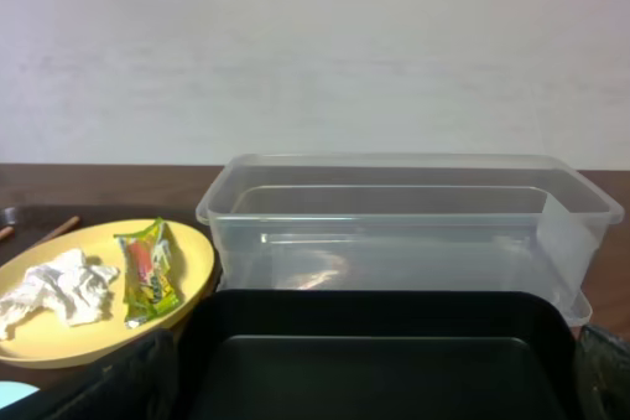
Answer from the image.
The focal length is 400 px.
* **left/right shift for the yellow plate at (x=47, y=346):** 24 centimetres left
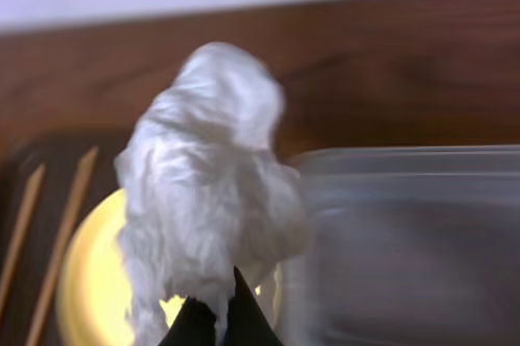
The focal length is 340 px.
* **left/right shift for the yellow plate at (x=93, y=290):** 11 centimetres left
